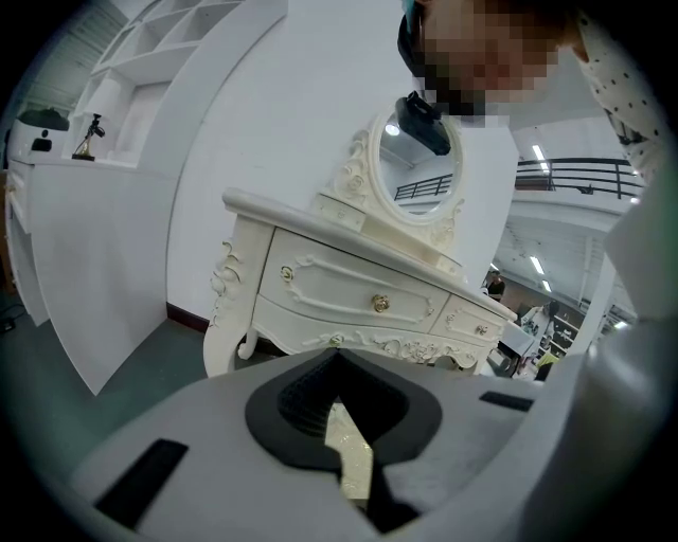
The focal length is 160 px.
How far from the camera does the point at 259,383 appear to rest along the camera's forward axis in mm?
62

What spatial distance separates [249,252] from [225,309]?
0.385 feet

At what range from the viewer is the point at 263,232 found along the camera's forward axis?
225mm

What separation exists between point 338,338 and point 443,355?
0.354 meters

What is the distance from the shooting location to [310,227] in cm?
20.8

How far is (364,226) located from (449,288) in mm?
334

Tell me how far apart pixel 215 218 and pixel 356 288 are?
0.681 meters

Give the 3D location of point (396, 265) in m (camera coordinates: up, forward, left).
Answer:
(0.009, 0.252, -0.096)

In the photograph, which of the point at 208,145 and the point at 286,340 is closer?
the point at 286,340

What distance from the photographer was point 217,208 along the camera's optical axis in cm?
55.8

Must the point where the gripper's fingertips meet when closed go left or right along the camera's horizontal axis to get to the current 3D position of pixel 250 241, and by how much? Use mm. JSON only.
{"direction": "left", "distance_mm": 140}

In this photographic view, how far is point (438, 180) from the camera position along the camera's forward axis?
0.669 metres

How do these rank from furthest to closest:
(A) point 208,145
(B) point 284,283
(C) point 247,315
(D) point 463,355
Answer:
(A) point 208,145, (D) point 463,355, (C) point 247,315, (B) point 284,283

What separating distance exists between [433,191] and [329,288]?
78.3cm

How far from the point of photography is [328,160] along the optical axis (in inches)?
22.53

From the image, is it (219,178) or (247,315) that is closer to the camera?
(247,315)

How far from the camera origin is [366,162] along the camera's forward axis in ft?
1.816

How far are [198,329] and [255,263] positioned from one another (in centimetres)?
84.2

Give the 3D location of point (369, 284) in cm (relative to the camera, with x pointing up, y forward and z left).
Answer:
(-2.2, 26.0, -5.2)

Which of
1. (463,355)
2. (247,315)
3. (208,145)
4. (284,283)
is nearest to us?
(284,283)

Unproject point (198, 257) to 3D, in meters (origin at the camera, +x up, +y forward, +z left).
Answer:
(0.060, 0.602, 0.639)

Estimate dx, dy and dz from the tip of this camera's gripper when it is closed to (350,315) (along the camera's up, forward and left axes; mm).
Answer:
(-26, 164, -14)

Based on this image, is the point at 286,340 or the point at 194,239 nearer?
the point at 286,340

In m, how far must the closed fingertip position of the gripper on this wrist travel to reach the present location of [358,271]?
0.147

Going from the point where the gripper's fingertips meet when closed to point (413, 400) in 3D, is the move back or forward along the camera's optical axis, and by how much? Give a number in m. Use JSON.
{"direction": "back", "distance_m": 0.059}

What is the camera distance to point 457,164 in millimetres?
632

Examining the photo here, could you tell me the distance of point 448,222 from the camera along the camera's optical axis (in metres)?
0.701
